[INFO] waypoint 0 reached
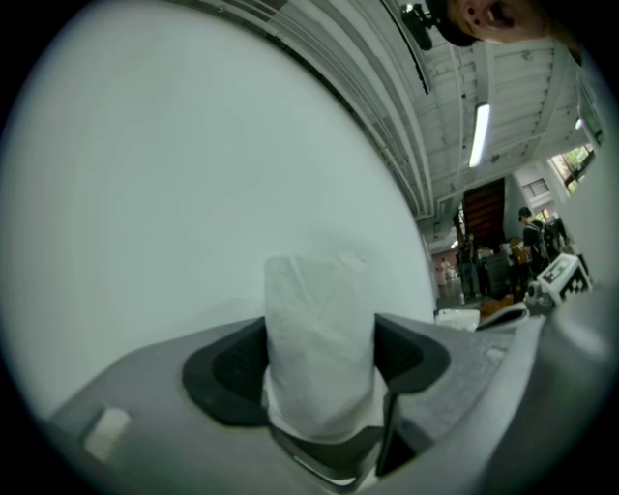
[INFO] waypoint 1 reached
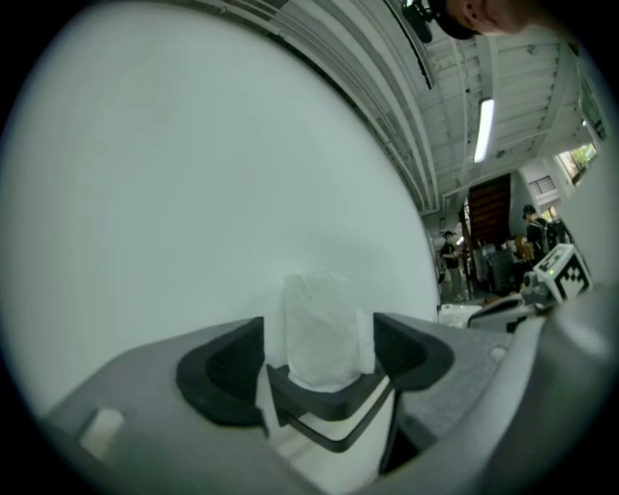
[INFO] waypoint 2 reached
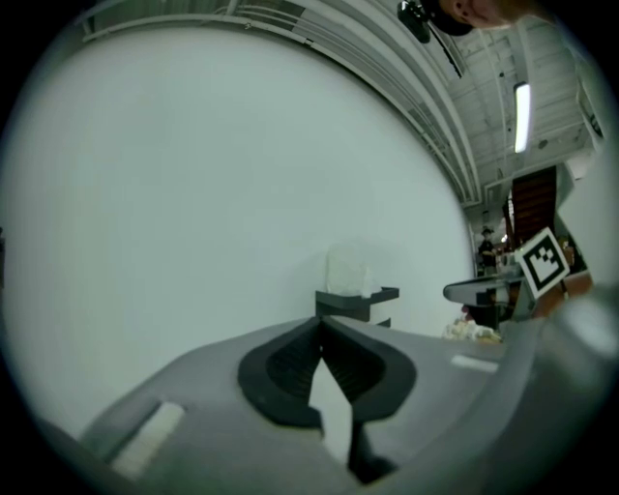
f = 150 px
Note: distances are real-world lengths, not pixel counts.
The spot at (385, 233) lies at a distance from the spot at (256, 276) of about 448 mm.
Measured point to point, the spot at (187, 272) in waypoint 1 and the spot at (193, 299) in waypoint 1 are 24 mm apart.
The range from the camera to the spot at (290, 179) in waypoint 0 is 209 mm.
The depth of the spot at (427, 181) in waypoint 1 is 2135 mm.
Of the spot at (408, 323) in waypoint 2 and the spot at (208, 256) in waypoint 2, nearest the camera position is the spot at (208, 256) in waypoint 2.
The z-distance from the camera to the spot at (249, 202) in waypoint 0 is 150 mm.
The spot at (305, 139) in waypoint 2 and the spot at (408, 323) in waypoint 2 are 790 mm apart.
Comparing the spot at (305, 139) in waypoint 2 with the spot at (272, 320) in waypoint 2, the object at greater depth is the spot at (305, 139) in waypoint 2.
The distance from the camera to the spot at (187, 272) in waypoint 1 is 104 mm.
